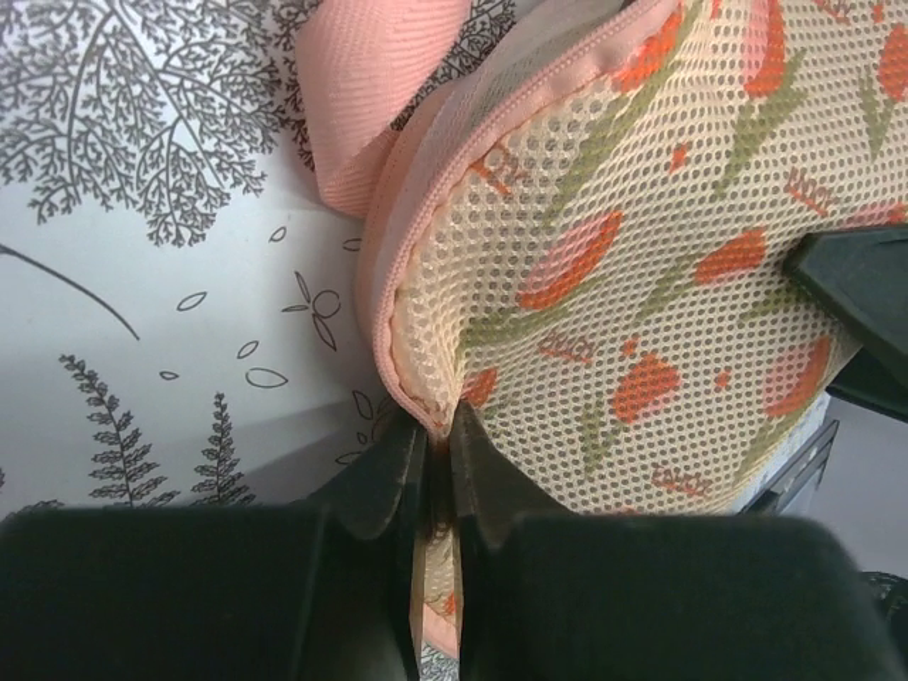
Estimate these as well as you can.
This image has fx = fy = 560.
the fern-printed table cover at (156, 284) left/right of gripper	left
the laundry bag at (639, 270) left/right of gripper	right
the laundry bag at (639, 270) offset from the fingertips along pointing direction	23 millimeters
